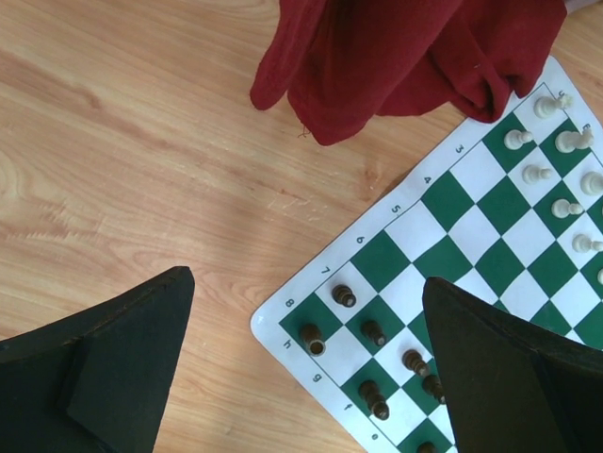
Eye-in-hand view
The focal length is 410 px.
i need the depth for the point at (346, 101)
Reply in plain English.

Roughly 16.9 centimetres.

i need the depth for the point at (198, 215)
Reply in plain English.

Roughly 30.4 centimetres.

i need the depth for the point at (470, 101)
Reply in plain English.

Roughly 30.9 centimetres.

